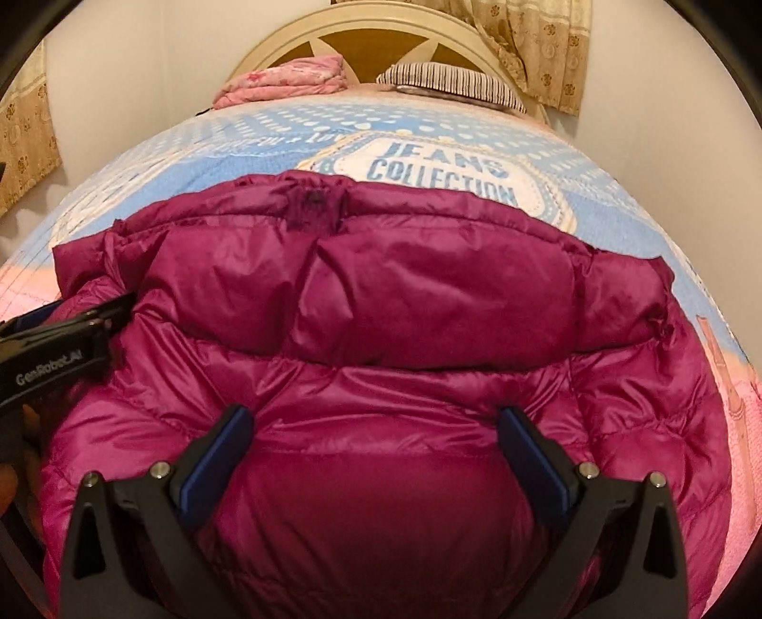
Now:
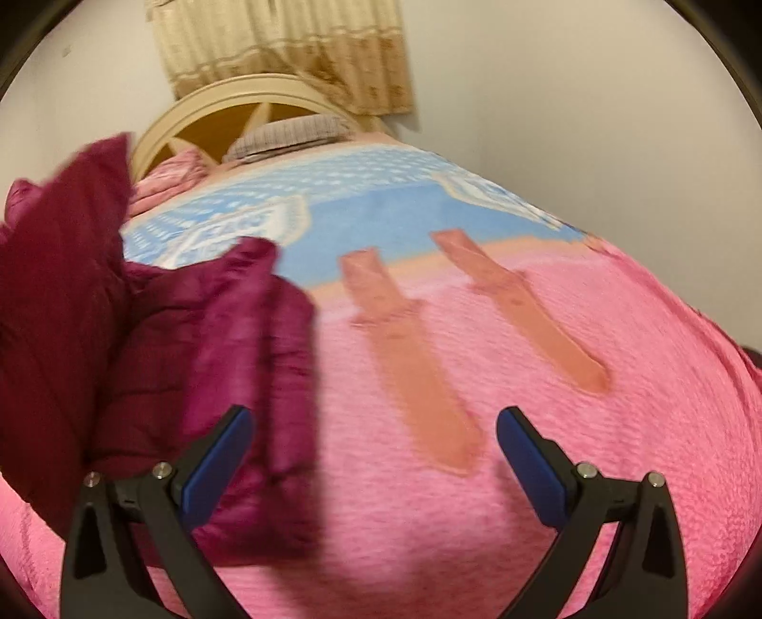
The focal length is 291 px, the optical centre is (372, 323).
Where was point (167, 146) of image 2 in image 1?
[307, 45]
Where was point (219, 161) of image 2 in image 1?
[365, 79]
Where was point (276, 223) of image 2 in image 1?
[526, 189]
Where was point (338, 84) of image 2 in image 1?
[515, 56]
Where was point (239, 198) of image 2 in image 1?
[429, 125]
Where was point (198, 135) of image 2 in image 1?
[347, 46]
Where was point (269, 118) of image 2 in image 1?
[433, 57]
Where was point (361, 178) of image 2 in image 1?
[583, 178]
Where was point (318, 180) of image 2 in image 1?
[531, 152]
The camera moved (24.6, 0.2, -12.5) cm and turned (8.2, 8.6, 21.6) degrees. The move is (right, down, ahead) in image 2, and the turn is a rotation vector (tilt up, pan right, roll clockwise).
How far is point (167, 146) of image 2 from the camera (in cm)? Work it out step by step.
Match in image 1: (307, 45)
Lens distortion: too large to triangulate
Depth by eye ≈ 117.5 cm
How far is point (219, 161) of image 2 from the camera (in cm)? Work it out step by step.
Match in image 1: (365, 79)
Lens distortion: too large to triangulate
Depth by eye ≈ 136.2 cm
